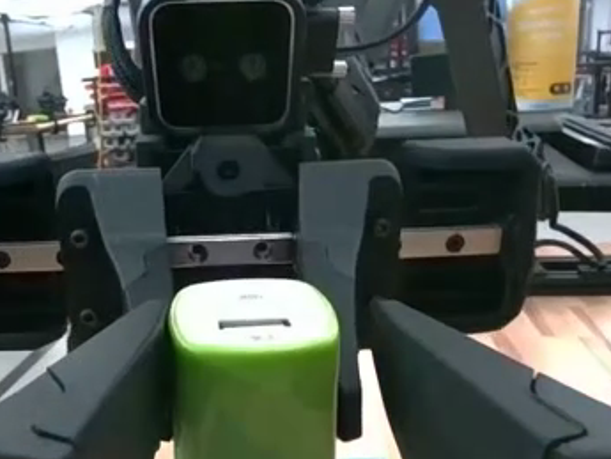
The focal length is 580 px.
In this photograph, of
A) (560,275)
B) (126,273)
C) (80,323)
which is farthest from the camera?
(560,275)

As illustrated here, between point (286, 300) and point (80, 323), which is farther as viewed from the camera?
point (80, 323)

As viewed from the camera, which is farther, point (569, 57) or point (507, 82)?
point (569, 57)

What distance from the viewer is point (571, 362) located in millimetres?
496

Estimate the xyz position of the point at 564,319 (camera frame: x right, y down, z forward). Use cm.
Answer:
(23.5, 8.3, 56.8)

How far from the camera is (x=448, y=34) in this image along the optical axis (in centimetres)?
50.8

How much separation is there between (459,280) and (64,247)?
0.121 metres

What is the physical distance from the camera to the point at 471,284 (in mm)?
191

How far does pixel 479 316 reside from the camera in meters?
0.187

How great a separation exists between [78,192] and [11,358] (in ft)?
7.919

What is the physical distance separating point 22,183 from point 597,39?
5.363m

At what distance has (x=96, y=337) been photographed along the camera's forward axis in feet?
0.273

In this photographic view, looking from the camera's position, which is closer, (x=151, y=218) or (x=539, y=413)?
(x=539, y=413)

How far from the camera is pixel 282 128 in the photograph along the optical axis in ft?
0.599

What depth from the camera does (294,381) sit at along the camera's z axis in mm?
88

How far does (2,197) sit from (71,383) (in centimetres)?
10.9

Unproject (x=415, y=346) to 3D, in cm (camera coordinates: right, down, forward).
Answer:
(1.6, 1.8, 9.1)

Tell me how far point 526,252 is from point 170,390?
127 mm

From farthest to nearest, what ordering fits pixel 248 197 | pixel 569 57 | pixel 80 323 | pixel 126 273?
pixel 569 57 > pixel 248 197 > pixel 80 323 > pixel 126 273

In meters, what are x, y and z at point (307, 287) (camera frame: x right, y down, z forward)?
(0.000, 0.010, 0.102)

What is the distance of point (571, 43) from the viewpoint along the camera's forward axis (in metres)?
0.980

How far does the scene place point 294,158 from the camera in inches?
7.12

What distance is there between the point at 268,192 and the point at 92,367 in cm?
11.0
